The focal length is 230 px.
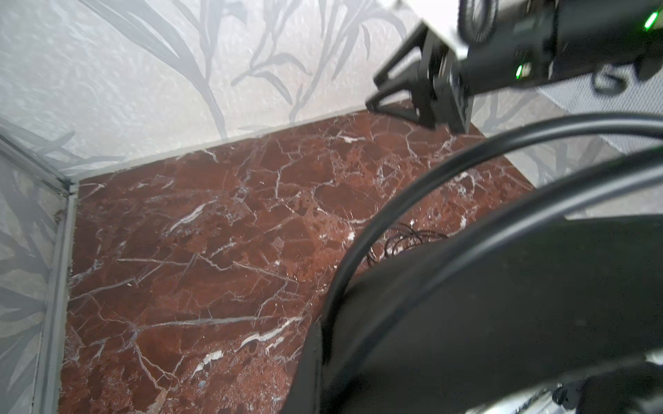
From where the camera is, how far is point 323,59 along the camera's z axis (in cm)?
62.8

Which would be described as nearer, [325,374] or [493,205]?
[325,374]

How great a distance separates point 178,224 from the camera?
518mm

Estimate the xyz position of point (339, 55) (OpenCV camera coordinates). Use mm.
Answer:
(27, -387, 639)

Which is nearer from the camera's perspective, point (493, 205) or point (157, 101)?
point (157, 101)

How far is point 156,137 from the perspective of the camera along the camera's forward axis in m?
0.595

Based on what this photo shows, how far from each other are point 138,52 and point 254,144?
0.283 m

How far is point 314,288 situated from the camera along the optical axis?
475 millimetres

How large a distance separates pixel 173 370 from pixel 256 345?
0.443 feet

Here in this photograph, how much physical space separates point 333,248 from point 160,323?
1.146 ft

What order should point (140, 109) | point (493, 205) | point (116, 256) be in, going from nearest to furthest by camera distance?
1. point (116, 256)
2. point (140, 109)
3. point (493, 205)

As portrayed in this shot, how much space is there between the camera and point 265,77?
1.962 feet

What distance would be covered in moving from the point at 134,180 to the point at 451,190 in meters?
0.807

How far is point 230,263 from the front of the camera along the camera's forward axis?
48.6 centimetres

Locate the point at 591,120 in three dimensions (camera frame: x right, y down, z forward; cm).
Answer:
(7.0, -2.1, 6.2)

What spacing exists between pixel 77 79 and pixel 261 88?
1.166 ft

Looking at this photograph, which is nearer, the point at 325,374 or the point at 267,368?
the point at 325,374

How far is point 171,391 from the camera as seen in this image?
37.7 centimetres

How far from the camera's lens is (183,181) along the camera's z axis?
575 mm

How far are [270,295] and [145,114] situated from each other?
49.0 cm

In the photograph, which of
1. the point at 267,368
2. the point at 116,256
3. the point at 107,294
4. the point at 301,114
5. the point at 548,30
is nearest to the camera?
the point at 548,30

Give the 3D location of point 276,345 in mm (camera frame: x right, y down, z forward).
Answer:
(-97, 236, 421)

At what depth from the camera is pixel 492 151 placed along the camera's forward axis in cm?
6.8
